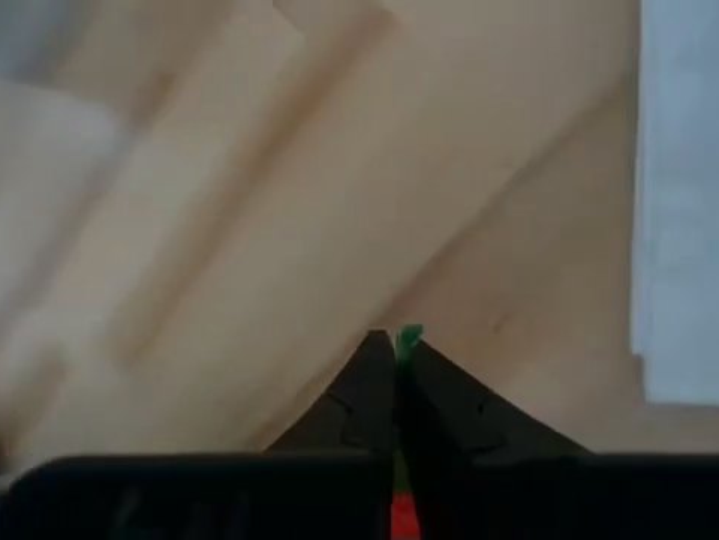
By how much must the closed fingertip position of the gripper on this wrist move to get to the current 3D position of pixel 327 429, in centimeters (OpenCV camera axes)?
(-1.2, 0.1, -4.6)

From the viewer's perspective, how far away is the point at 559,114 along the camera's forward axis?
151 mm

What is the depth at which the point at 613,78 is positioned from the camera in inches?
5.67

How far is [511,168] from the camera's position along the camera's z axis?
15.8 centimetres

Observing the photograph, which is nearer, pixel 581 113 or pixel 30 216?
pixel 581 113

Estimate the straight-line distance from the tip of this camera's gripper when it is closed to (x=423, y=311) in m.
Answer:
0.065

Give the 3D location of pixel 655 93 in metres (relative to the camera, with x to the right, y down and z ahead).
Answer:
(0.080, -0.048, 0.133)

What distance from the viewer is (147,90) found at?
22.2 centimetres

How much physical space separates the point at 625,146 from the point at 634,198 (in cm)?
1.6

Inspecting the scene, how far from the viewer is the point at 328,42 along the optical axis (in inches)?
7.17

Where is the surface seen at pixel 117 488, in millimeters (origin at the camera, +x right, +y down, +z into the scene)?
(-18, 16, 35)

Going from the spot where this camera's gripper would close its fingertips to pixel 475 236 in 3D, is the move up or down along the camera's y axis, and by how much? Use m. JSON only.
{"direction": "up", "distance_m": 0.031}

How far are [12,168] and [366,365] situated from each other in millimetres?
278

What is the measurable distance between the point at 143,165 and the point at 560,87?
181 millimetres

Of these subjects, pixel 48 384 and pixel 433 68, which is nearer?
pixel 433 68

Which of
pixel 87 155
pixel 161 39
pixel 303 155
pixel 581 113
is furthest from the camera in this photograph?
pixel 87 155

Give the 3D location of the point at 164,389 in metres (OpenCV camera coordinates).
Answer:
(-0.094, 0.057, 0.229)

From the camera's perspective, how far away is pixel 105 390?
246mm

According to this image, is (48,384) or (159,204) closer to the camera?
(159,204)

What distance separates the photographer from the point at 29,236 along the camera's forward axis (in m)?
0.265

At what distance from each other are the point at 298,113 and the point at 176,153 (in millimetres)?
66

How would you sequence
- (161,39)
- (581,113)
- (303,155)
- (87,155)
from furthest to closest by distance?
1. (87,155)
2. (161,39)
3. (303,155)
4. (581,113)

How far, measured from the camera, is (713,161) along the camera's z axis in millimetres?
129

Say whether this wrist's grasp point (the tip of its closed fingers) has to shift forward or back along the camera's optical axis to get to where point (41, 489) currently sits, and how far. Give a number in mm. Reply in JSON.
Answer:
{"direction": "back", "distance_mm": 75}

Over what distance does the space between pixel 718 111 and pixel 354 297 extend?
0.122m

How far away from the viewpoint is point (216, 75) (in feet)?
0.671

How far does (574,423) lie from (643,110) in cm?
9.5
